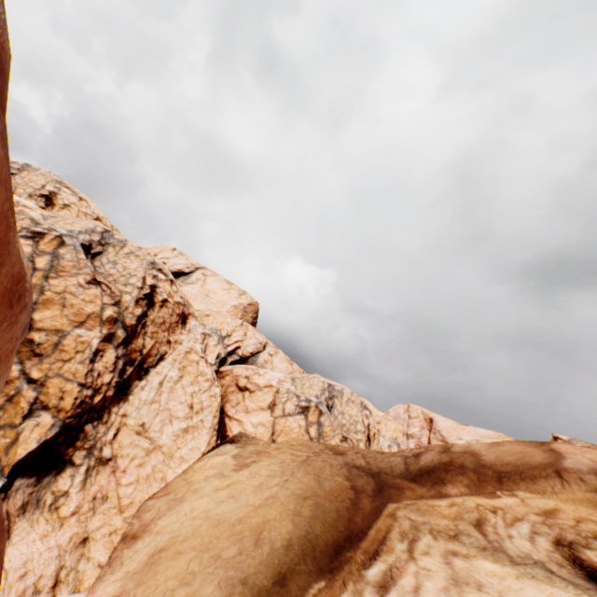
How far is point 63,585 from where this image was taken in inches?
640

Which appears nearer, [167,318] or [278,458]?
[278,458]

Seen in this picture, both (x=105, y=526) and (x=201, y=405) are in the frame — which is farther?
(x=201, y=405)

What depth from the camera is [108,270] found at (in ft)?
77.3

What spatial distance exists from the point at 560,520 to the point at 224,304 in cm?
6488

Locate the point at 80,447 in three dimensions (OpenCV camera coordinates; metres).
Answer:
(-14.38, 9.82, 19.70)

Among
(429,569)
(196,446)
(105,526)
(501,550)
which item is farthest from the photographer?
(196,446)

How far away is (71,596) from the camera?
47.1 ft

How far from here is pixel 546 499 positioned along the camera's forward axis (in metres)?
4.70

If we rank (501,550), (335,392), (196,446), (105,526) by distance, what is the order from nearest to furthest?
(501,550), (105,526), (196,446), (335,392)

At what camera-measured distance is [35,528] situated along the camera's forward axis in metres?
17.0

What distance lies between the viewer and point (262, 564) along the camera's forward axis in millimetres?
2779

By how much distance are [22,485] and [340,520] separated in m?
23.0

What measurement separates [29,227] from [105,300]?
22.2 feet

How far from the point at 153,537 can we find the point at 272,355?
3725 centimetres

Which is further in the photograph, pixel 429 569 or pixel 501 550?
pixel 501 550

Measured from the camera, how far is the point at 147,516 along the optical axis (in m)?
3.46

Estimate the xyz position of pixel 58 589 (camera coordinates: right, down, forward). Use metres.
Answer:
(-12.81, 15.50, 15.92)

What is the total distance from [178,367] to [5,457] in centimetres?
1242

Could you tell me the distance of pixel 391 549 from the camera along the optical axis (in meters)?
3.35

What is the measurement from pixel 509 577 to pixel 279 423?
98.0 ft

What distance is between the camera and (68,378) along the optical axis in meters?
19.3

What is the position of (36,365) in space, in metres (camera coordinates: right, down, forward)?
(-16.27, 4.15, 18.56)
